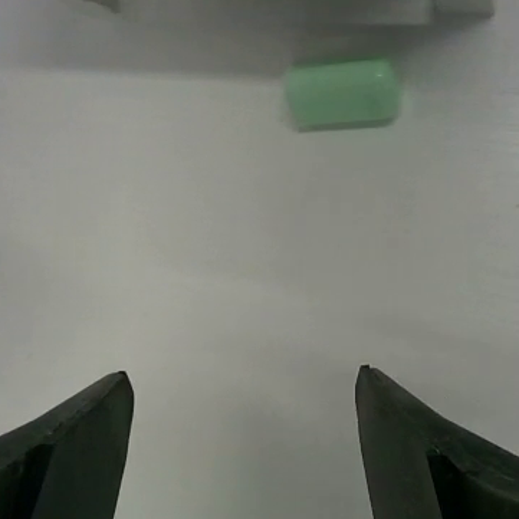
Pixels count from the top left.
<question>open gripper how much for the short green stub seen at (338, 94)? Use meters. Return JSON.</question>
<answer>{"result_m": 0.023}</answer>
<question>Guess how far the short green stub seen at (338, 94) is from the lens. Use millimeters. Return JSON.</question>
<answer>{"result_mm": 211}</answer>
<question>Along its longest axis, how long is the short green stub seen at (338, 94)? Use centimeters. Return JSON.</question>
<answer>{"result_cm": 4.2}</answer>
